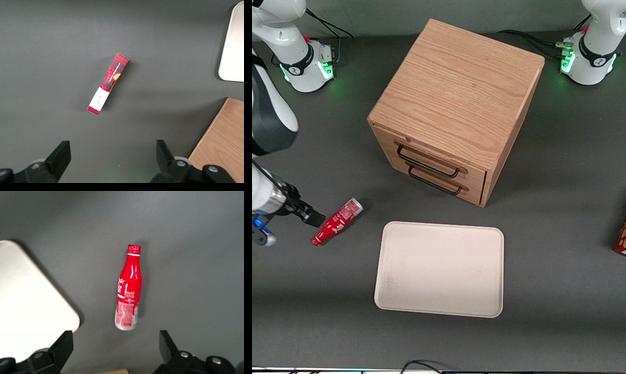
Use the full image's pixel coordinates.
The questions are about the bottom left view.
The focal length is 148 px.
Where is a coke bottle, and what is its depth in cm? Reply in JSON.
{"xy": [129, 291], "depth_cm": 29.7}
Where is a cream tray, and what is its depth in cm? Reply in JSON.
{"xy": [26, 305], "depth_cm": 35.8}
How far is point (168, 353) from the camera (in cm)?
10.6
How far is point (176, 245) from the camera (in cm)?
32.3
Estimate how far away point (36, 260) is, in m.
0.33
